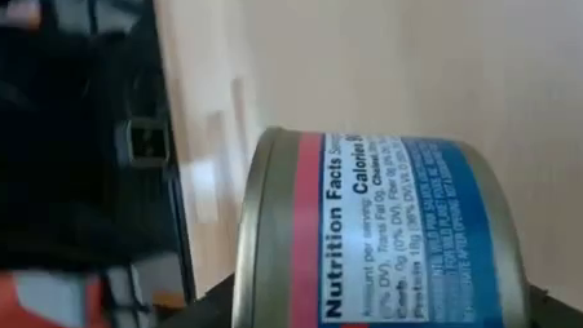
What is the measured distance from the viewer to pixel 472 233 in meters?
0.068

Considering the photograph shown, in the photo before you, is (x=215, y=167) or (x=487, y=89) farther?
(x=215, y=167)

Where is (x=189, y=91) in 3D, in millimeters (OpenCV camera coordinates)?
(-107, -77, 461)

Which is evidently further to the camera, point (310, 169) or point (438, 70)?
point (438, 70)

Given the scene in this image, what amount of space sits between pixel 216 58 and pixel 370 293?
0.402m

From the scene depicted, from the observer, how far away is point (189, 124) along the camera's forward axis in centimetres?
46.3

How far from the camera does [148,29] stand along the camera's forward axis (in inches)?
19.68

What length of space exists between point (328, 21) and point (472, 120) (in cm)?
14.4

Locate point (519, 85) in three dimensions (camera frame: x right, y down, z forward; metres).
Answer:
(0.145, -0.050, 0.259)

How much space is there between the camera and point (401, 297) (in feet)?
0.199

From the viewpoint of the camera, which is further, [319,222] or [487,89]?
[487,89]

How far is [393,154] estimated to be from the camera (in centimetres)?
8.4

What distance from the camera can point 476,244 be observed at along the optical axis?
6.6 centimetres

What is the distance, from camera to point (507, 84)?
0.863ft

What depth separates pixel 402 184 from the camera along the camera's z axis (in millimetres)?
75

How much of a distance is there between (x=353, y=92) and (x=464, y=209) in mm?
273

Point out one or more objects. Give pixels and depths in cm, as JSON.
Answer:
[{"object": "small round tin", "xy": [376, 276], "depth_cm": 6.2}]

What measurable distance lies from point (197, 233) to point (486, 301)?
424 mm
